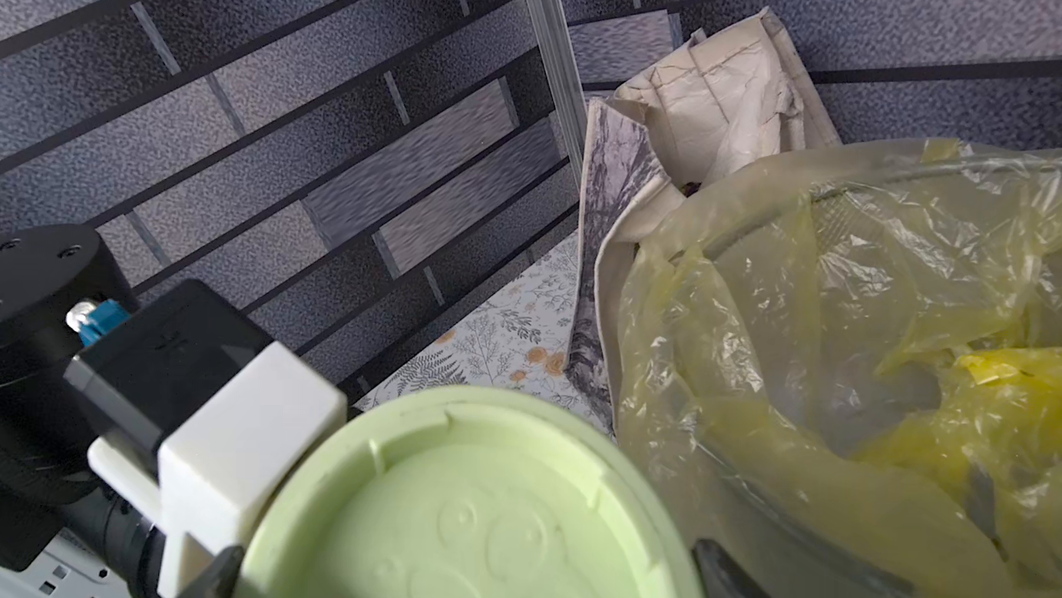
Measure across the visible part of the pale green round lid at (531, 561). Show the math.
True span ≈ 6.3 cm
Edges: (244, 561), (691, 561)
Span in pixels = 691 - 244 = 447 px
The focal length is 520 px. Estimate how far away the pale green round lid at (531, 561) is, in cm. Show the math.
Distance from the camera = focal length · true span / span in pixels = 520 · 6.3 / 447 = 7.3 cm
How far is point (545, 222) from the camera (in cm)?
94.6
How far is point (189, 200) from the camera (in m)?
0.62
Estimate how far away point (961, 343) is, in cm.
25.1
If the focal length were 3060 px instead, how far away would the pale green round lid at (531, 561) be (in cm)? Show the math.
Distance from the camera = focal length · true span / span in pixels = 3060 · 6.3 / 447 = 43.1 cm
